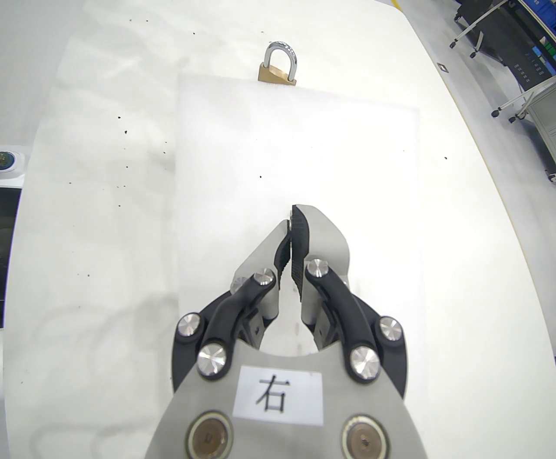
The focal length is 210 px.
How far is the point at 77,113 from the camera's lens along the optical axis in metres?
0.20

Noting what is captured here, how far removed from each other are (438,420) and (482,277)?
6.86 inches

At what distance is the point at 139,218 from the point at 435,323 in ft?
1.04

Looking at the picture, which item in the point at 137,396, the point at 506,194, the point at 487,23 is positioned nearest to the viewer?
the point at 137,396

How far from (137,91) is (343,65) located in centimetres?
29.2

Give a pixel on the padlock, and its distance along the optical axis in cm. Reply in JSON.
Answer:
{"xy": [276, 74], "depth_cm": 23.0}

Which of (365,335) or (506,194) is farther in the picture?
(506,194)

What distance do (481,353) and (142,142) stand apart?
0.44m

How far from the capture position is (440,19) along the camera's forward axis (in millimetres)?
2566

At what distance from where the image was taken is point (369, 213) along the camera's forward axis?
0.758ft

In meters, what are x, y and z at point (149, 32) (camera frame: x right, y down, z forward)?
(-0.183, -0.250, 0.253)

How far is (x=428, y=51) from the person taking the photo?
2.08 m

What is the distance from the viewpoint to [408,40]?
394 millimetres

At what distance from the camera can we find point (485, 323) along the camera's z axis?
229 mm

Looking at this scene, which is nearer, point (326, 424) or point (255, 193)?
point (326, 424)

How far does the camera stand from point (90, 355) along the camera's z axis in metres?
0.14

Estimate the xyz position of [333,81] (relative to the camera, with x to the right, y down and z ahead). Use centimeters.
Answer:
(7.2, -19.8, 29.6)

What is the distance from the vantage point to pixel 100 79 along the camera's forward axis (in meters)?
0.22
